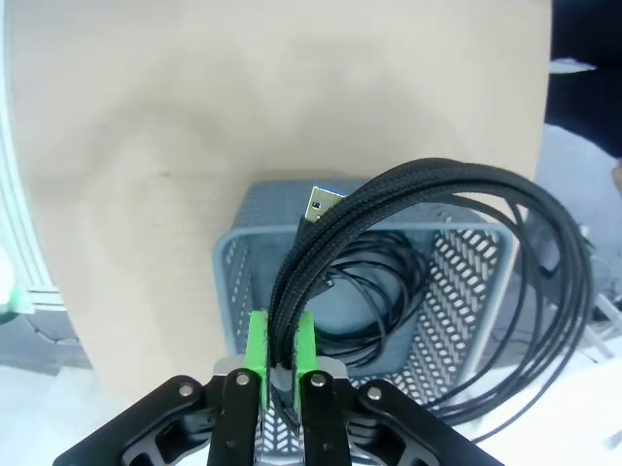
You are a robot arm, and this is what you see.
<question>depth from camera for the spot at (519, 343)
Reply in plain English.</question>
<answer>The depth is 172.4 centimeters.</answer>
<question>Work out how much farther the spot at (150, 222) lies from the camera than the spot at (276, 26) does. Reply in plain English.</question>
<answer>Roughly 7.7 centimeters farther from the camera.</answer>
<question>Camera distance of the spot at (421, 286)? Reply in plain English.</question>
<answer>Its depth is about 39.8 centimeters.</answer>
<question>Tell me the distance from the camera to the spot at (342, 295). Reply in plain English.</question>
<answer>It's about 40.2 centimeters away.</answer>
